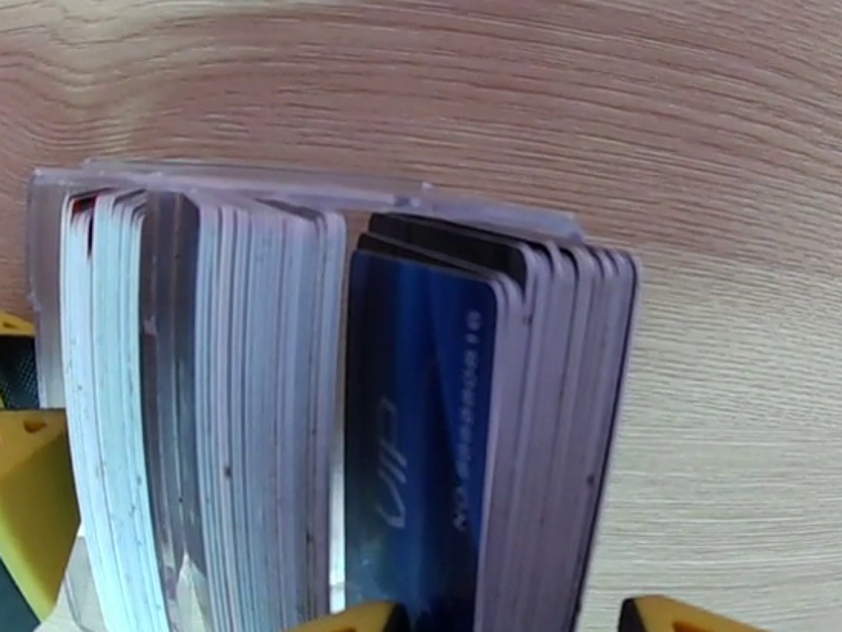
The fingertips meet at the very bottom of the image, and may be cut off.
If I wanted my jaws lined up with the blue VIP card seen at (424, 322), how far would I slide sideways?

left by 1.3 cm

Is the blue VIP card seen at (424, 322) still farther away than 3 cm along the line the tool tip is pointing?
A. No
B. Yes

A

